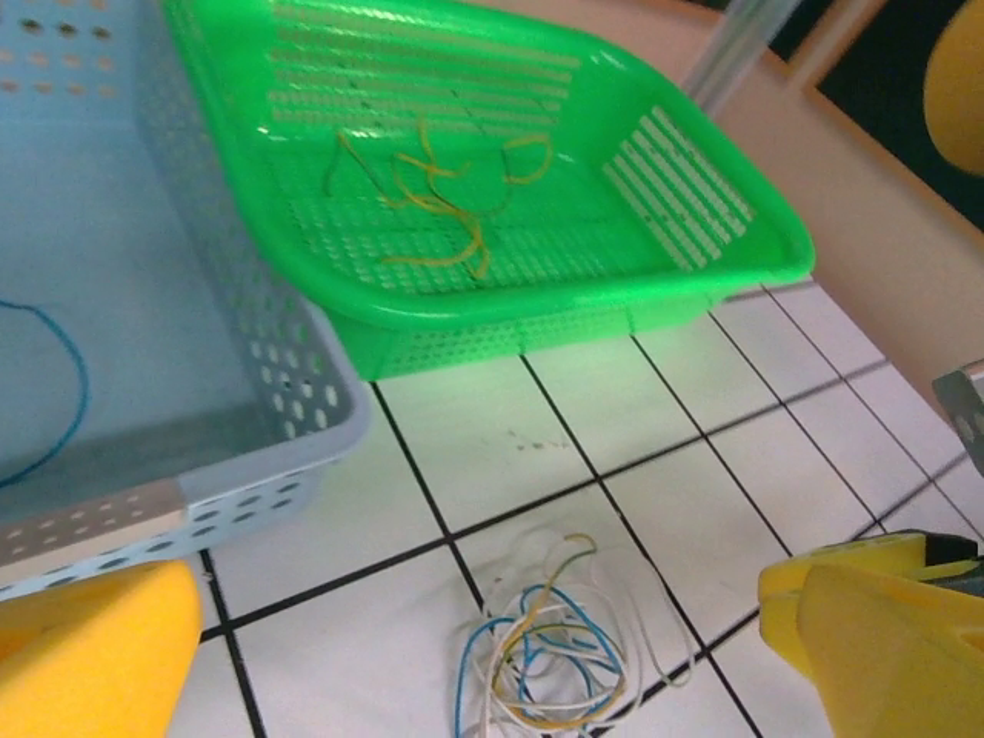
the light blue basket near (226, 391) left or right of hand = left
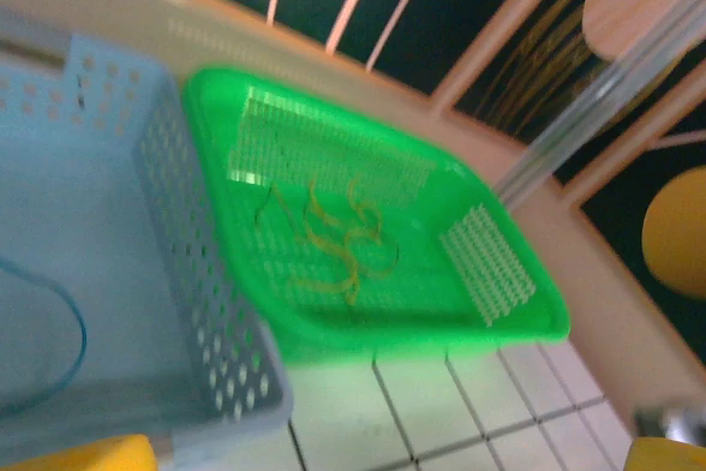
the blue basket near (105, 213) left or right of hand = left
